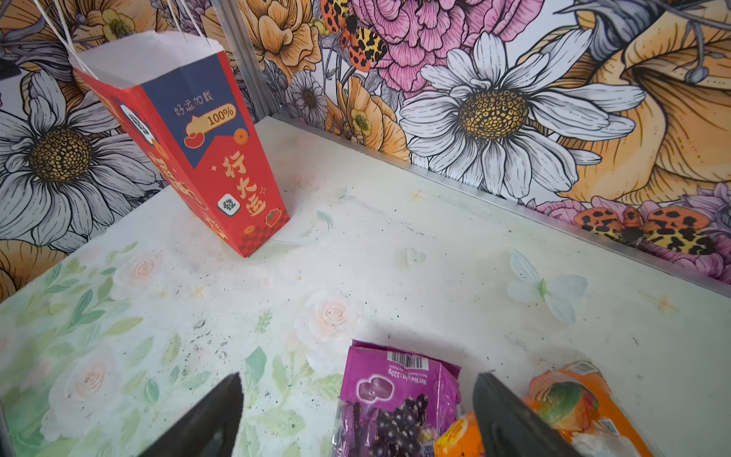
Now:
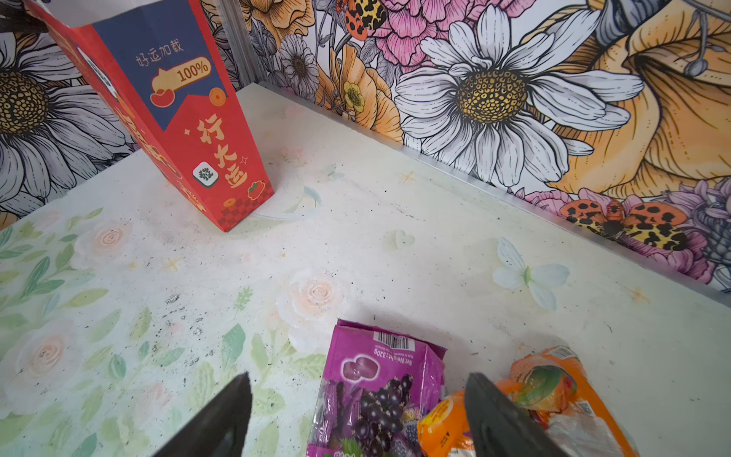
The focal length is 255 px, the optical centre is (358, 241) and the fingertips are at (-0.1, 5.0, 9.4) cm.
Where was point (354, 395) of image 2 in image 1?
[370, 416]
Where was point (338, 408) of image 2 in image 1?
[356, 429]
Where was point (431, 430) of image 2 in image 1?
[447, 450]
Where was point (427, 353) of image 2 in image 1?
[441, 372]
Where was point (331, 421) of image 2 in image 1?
[349, 442]
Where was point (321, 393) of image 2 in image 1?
[338, 414]
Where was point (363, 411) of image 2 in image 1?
[379, 432]
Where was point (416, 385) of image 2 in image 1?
[431, 405]
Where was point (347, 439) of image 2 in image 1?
out of view
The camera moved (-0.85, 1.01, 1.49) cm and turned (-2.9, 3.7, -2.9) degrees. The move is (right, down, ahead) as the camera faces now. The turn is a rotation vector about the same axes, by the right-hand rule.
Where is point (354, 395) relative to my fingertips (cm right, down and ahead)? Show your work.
Match in image 1: (370, 416)
Lens distortion: small
Corrected for the turn = (370, 416) rotated by (2.9, -3.7, 2.9) degrees = (345, 398)
Shift in x = 345 − 354 = -9 px, too small to triangulate
Estimated depth ≈ 25.1 cm
Right of the camera ≈ -0.4 cm
Down from the camera ≈ 14.1 cm
Offset = (right, down, depth) − fingertips = (-0.4, 14.1, 25.1) − (-0.1, 5.0, 9.4) = (-0.3, 9.1, 15.7) cm
Between the fingers? no
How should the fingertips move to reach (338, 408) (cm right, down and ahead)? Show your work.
Match in image 1: (356, 429)
Lens distortion: small
Corrected for the turn = (356, 429) rotated by (2.9, -3.7, 2.9) degrees = (331, 410)
Shift in x = 331 − 338 = -7 px, too small to triangulate
Estimated depth ≈ 24.7 cm
Right of the camera ≈ -1.9 cm
Down from the camera ≈ 15.1 cm
Offset = (right, down, depth) − fingertips = (-1.9, 15.1, 24.7) − (-0.1, 5.0, 9.4) = (-1.8, 10.1, 15.3) cm
Between the fingers? no
